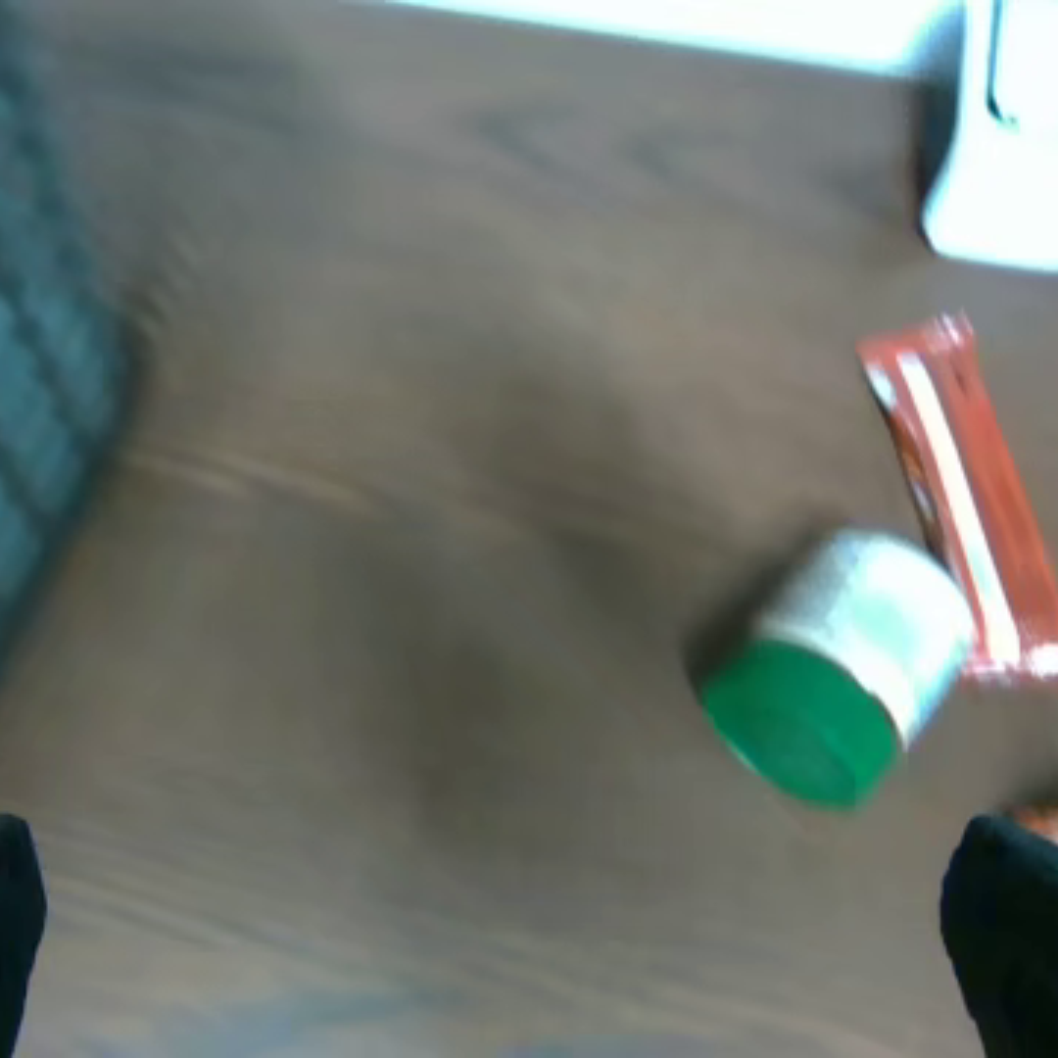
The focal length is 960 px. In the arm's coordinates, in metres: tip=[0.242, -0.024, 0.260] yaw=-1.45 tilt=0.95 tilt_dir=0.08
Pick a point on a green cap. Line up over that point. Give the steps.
Green cap: pixel (803, 721)
Where the gripper would land: (432, 989)
Error right in the picture ~ 0.121 m
Error up in the picture ~ 0.081 m
Picture right, in the arm's axes = (cos(yaw), sin(yaw)) = (cos(-1.45), sin(-1.45)) = (0.121, -0.993)
Picture up, in the arm's axes = (-sin(yaw), cos(yaw)) = (0.993, 0.121)
Move = error right * picture right + error up * picture up = 0.121 * (0.121, -0.993) + 0.081 * (0.993, 0.121) = (0.095, -0.110) m
Goal = tip + move = (0.242, -0.024) + (0.095, -0.110) = (0.337, -0.134) m
Length of the move = sqrt(0.095**2 + (-0.110)**2) = 0.145 m
Lined up before the move (within 0.02 m)? 0.145 >= 0.02, so no
